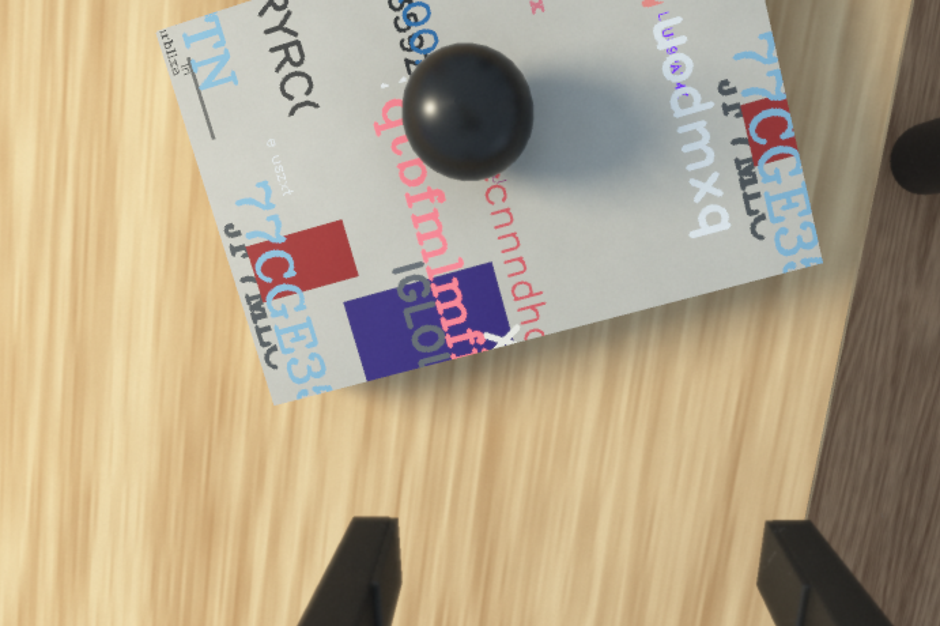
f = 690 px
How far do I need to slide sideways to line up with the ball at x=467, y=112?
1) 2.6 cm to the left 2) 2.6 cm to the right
1
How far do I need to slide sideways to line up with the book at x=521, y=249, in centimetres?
1.0 cm to the left
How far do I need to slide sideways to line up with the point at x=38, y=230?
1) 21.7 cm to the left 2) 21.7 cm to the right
1
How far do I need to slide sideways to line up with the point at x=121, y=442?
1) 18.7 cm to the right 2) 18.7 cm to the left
2
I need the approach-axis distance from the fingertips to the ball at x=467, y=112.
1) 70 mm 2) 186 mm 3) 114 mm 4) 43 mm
3
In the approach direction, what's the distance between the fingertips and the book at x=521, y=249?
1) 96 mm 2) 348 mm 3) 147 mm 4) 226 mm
3
